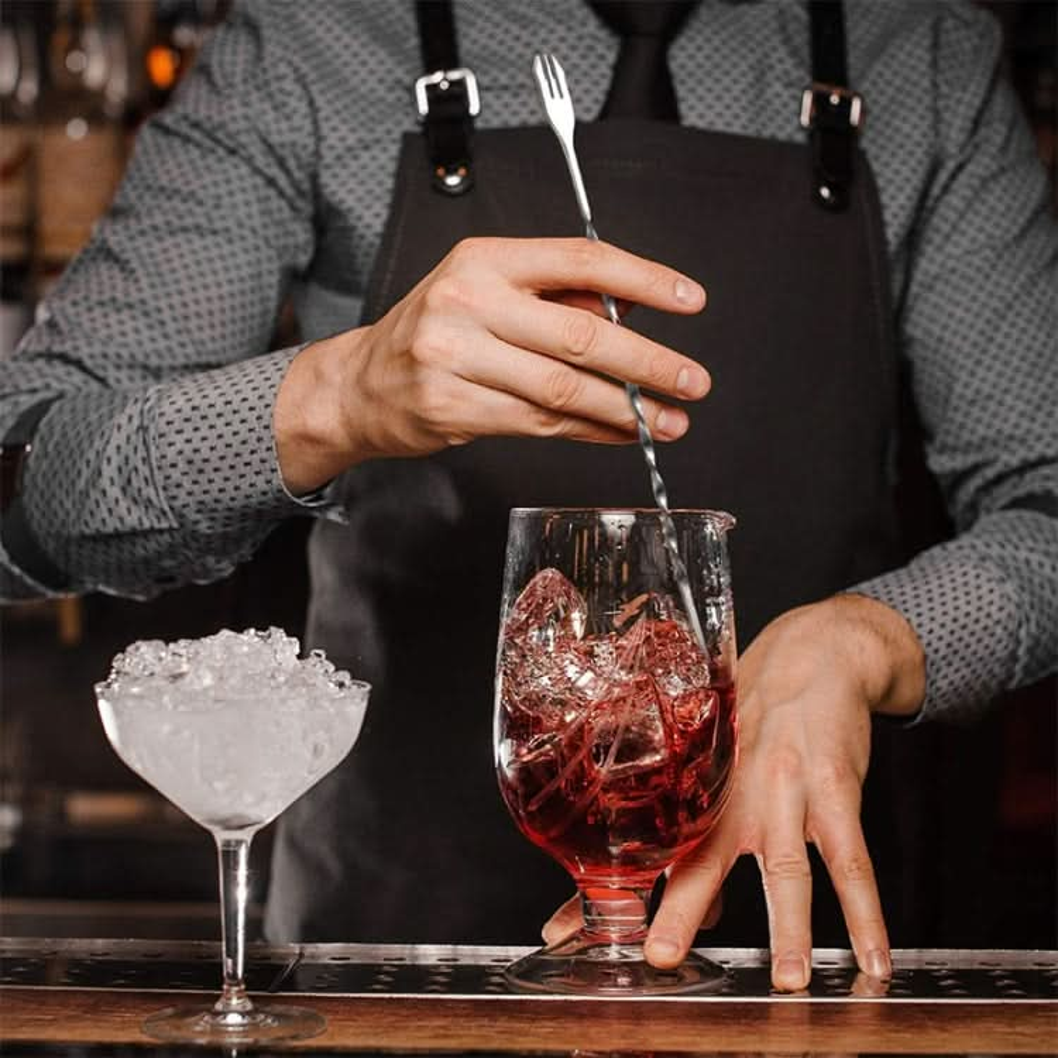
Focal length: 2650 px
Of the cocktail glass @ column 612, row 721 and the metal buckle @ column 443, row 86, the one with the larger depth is the metal buckle.
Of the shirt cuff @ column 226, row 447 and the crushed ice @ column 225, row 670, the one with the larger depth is the shirt cuff.
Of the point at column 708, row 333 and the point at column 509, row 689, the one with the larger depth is the point at column 708, row 333.
